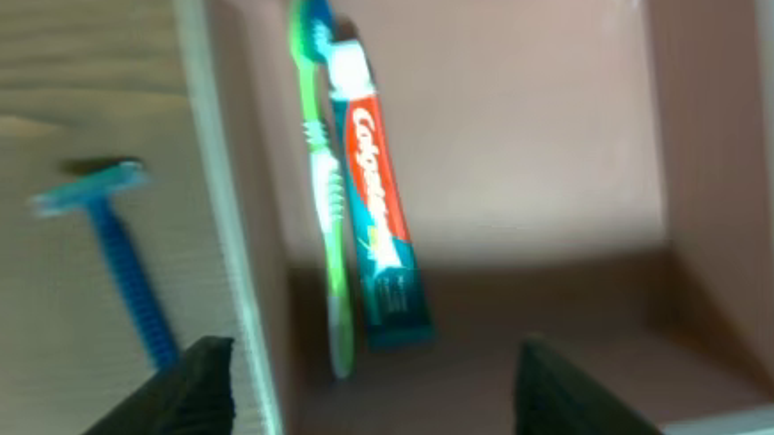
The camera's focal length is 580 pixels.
- Euclidean distance to the green toothbrush @ <311, 16> from fingertips: 18.7 centimetres
- lateral correction for the toothpaste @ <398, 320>: Right
- the container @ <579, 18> left-right offset from the gripper axis: Right: 10.3 centimetres
